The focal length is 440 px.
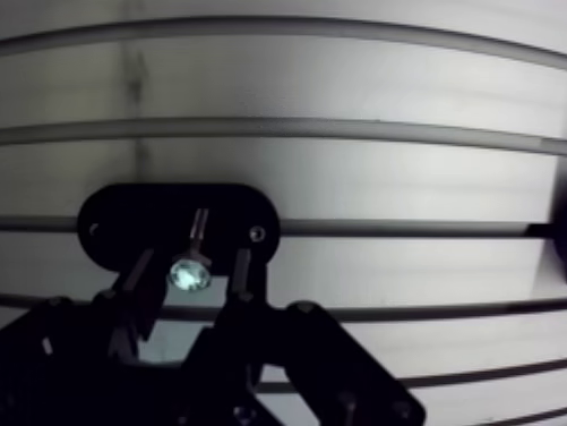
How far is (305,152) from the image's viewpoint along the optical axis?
0.209 metres

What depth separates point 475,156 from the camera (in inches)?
8.34

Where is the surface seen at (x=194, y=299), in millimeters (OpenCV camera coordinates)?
(-48, 47, 228)

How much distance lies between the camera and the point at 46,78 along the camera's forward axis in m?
0.194

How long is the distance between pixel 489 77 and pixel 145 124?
0.179 metres

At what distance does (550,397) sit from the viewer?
25.8 cm

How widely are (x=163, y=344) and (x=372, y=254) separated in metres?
0.128

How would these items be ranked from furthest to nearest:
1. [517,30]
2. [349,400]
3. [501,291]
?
[501,291] → [517,30] → [349,400]

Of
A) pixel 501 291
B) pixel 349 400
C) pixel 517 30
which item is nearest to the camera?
pixel 349 400

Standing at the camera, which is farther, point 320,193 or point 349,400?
point 320,193

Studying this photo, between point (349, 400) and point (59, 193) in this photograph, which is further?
point (59, 193)

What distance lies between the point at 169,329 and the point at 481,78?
0.216 metres

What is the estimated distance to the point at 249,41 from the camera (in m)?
0.194

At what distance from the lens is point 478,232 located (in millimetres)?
229

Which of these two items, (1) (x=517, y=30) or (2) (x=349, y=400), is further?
(1) (x=517, y=30)

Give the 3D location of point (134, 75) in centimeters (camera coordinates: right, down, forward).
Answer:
(-7.3, -6.8, 19.6)

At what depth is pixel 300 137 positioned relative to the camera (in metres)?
0.208

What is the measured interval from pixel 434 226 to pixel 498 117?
0.069 meters

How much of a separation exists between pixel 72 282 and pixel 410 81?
8.29 inches

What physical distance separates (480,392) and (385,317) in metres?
0.098

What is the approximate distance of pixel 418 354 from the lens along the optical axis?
0.241 meters

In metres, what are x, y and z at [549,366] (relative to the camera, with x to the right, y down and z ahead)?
(0.192, 0.109, 0.255)

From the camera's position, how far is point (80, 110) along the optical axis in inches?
7.83
